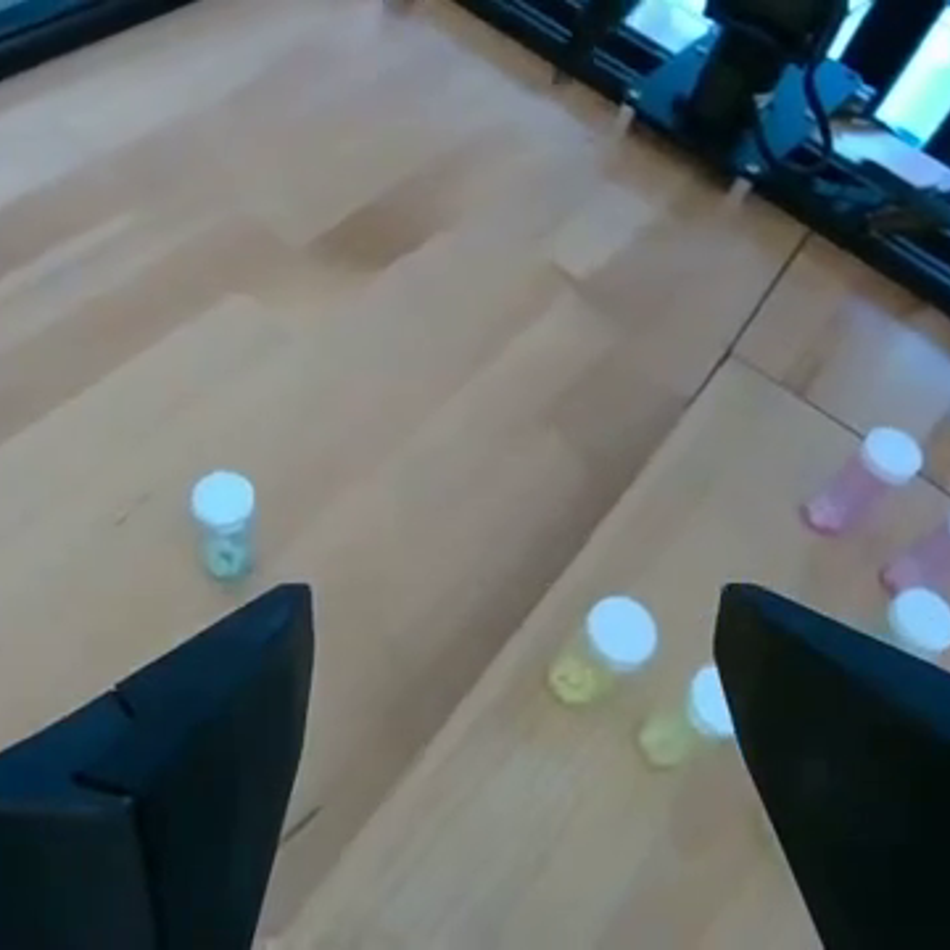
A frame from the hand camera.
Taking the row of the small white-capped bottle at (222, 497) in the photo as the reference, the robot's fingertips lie below it.
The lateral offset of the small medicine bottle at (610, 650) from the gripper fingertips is 5.5 cm right.
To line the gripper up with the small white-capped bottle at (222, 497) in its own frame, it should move 10.2 cm left and 7.6 cm down.
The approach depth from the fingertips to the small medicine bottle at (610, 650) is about 17.8 cm.
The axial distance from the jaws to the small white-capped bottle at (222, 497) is 24.7 cm.
